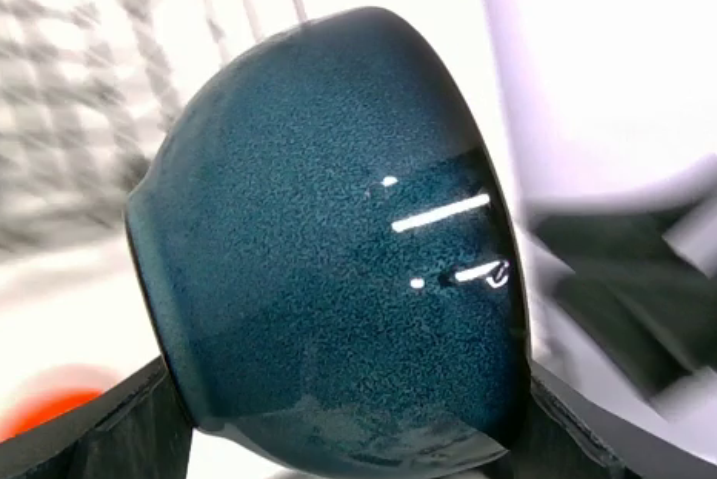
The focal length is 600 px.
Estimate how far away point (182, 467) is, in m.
0.126
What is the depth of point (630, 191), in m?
0.796
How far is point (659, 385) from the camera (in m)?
0.268
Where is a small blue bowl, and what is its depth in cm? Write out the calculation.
Position in the image: (325, 251)
Opposite edges: (151, 316), (505, 210)
Size in pixels = √((505 − 151)² + (316 − 210)²) = 370 px
Real size ≈ 7.1 cm
Depth = focal length × real size ÷ size in pixels = 600 × 7.1 ÷ 370 = 11.5 cm
